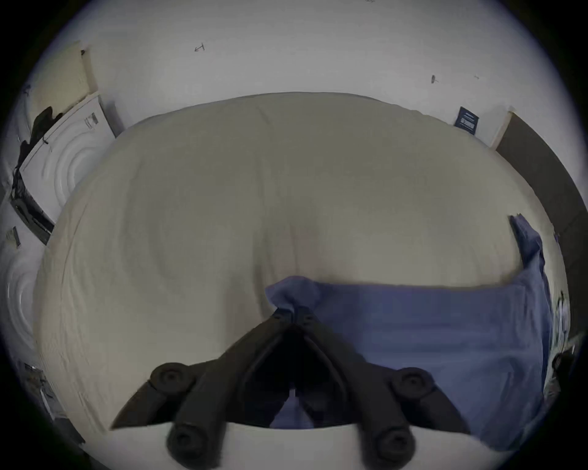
the spot at (305, 167) depth from viewpoint ... 207mm
depth order the spot at (420, 156) vs the spot at (347, 123) - farther ... the spot at (347, 123)
farther target (the spot at (377, 164), the spot at (367, 116)) ... the spot at (367, 116)
the spot at (224, 117) camera distance ... 334mm
the spot at (322, 99) distance to camera ... 421mm
